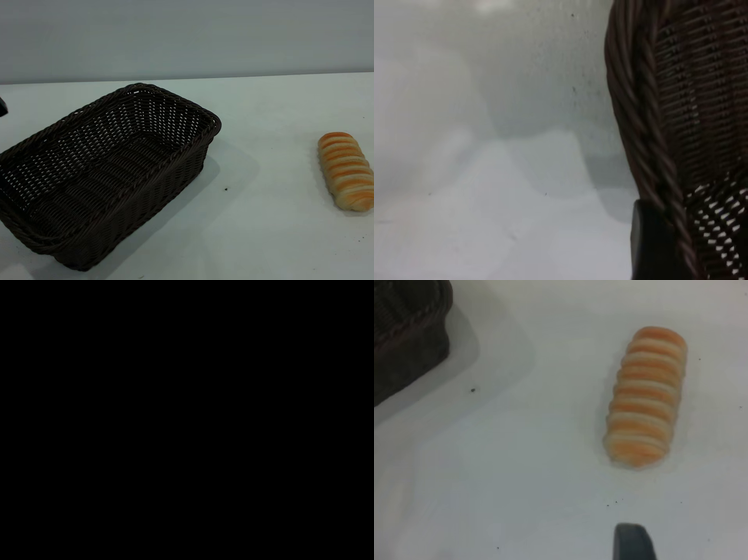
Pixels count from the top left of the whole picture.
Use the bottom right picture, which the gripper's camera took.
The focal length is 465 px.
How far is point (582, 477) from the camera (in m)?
0.46
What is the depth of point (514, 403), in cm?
50.2
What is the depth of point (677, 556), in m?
0.42
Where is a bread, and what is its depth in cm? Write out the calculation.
Location: (646, 395)
Endpoints: (632, 468), (659, 327)
Span in the image = sqrt((659 - 632)**2 + (468 - 327)**2) = 144 px
Physical span ~ 14.4 cm
Depth = focal length * physical span / span in the image = 465 * 14.4 / 144 = 46.5 cm
